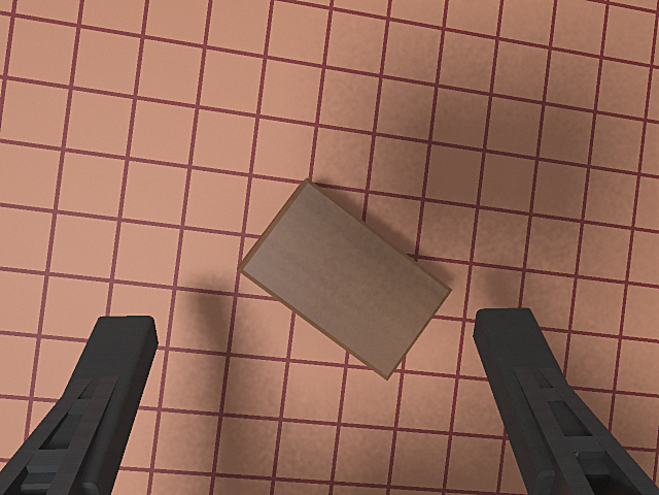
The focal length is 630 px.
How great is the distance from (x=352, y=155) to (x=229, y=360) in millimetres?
68

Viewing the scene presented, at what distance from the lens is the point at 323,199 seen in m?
0.159

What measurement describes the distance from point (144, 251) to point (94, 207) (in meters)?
0.018

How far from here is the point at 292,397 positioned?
18.1 cm

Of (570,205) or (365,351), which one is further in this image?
(570,205)

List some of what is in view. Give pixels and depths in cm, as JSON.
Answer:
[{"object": "block", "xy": [344, 278], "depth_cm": 16.0}]

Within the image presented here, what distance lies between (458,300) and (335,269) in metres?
0.048

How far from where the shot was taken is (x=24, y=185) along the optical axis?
170 mm

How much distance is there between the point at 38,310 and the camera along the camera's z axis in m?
0.171

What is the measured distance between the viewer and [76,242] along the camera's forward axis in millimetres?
172

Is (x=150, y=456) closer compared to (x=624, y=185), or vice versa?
(x=150, y=456)

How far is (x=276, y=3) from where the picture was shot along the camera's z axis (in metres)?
0.180

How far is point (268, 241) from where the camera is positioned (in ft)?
0.516

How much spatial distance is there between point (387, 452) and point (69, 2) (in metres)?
0.154

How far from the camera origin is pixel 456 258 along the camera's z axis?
0.188 meters

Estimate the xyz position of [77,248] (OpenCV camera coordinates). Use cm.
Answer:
(-6.9, 0.0, 17.2)

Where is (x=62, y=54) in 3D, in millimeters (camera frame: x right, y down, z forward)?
(-73, -52, 171)
